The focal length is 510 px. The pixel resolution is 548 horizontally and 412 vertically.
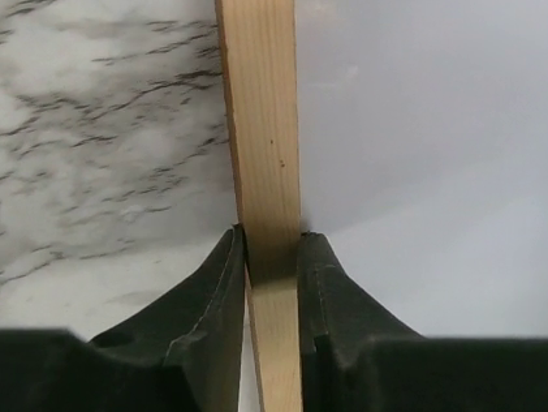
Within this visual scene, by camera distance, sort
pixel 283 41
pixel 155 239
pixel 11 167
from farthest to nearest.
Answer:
pixel 155 239 → pixel 11 167 → pixel 283 41

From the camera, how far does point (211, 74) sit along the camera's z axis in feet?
0.419

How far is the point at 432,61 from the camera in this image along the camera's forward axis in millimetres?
137

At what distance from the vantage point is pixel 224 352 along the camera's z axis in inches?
2.97

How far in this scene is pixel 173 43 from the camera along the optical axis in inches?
4.79

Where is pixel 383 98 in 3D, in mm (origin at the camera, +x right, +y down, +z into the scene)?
(31, -30, 141)

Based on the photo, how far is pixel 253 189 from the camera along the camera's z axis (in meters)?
0.130

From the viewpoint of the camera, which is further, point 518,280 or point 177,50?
point 518,280

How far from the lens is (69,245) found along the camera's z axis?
15.0cm

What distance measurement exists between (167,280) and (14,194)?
0.051 m

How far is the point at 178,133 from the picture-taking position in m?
0.135

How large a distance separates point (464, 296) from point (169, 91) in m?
0.139

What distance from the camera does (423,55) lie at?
0.135 m

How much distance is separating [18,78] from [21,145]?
0.058 ft

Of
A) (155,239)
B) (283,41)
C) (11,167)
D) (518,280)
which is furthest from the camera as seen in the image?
(518,280)

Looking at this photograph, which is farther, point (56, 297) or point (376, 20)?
point (56, 297)

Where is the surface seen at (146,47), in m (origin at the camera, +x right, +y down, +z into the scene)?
(-0.030, -0.038, 0.121)

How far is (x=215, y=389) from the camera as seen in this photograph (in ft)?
0.220

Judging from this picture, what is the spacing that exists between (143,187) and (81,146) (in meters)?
0.020

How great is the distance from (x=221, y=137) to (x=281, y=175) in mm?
21

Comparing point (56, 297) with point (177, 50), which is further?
point (56, 297)

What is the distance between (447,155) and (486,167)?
0.65 inches

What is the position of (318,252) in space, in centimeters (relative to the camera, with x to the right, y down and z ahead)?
(1.1, 1.1, 12.3)
